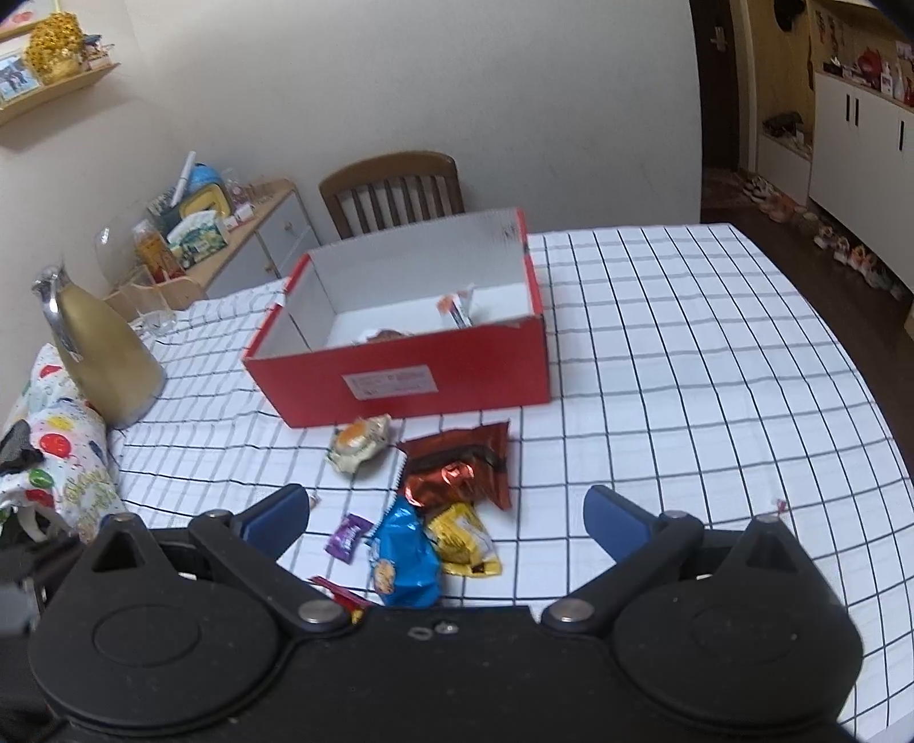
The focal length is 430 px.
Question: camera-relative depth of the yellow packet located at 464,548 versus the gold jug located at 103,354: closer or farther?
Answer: closer

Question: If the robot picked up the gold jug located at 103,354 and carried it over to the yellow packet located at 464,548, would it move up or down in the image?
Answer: down

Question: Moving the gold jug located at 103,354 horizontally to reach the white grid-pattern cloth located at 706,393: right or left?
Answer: right

